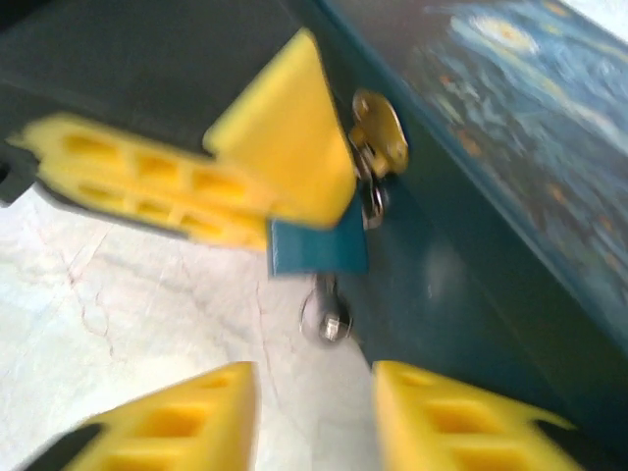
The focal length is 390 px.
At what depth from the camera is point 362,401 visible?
0.532 feet

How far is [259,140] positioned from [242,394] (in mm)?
52

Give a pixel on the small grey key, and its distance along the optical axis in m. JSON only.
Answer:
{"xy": [331, 316], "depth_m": 0.090}

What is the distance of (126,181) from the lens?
8.0 centimetres

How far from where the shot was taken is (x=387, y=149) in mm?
93

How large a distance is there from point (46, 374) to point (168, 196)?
0.16 meters

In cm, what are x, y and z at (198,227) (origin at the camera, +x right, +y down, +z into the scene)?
(-2.9, -0.3, 10.0)

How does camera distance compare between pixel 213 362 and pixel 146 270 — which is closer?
pixel 213 362

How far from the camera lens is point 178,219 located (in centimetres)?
9.6

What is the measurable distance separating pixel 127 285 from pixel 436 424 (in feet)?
0.59

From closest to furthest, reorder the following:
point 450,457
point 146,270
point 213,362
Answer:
1. point 450,457
2. point 213,362
3. point 146,270

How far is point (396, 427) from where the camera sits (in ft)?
0.25

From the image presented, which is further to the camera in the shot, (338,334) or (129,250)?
(129,250)

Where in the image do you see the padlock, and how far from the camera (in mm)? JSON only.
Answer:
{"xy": [319, 245], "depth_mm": 90}

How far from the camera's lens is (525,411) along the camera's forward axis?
0.07m

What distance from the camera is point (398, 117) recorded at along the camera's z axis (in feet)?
0.28

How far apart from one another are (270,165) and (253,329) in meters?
0.13

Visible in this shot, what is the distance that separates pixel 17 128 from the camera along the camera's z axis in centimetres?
6.5

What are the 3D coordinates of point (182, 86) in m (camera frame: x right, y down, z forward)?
(-0.022, -0.025, 0.065)
